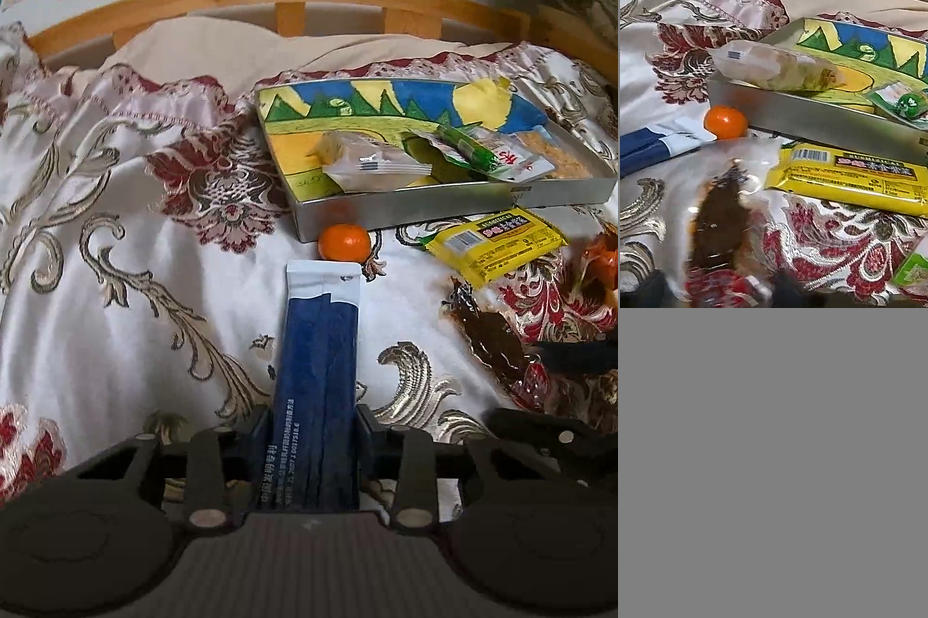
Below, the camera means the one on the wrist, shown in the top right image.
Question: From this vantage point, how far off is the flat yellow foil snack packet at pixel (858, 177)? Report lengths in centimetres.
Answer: 19.3 centimetres.

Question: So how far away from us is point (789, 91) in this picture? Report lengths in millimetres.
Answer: 260 millimetres.

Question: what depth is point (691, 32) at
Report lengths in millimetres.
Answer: 347 millimetres.

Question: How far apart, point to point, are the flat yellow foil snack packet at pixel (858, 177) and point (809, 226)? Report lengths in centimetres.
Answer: 4.3 centimetres.

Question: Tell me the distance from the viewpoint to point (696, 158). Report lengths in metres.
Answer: 0.219 metres.

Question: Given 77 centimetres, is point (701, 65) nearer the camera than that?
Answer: Yep.

